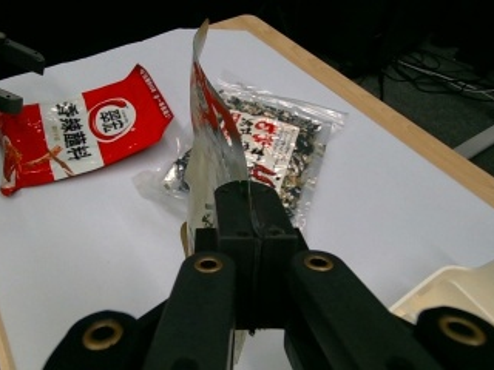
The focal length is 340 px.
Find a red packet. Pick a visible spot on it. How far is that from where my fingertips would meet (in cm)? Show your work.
Where the fingertips would meet: pixel (240, 204), depth: about 11.2 cm
Red packet: pixel (68, 136), depth: about 42.8 cm
Forward = object depth - fingertip depth = 42.8 - 11.2 = 31.6 cm
Right of the fingertips: about -19.5 cm
Down from the fingertips: about -6.9 cm
Distance = sqrt(forward^2 + right^2 + down^2) = sqrt(31.6^2 + (-19.5)^2 + (-6.9)^2) = 37.8 cm
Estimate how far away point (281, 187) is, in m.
0.38
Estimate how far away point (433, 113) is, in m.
1.57
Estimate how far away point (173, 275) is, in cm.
32.9
